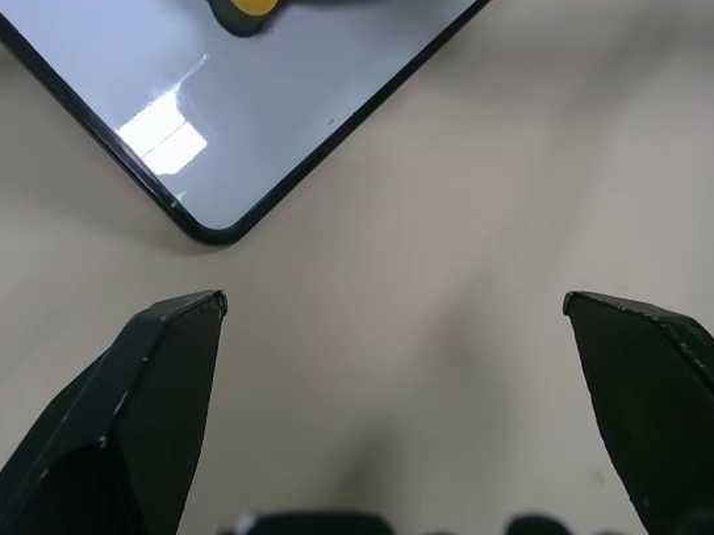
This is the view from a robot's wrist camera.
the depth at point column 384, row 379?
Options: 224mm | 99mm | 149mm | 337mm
149mm

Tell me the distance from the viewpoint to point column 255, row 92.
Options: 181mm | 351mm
181mm

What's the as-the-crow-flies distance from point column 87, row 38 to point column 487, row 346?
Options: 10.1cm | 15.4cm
15.4cm

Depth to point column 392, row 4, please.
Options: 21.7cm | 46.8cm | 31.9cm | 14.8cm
21.7cm

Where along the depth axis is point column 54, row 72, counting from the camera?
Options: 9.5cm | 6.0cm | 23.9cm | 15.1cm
15.1cm

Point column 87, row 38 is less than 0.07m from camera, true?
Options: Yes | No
No

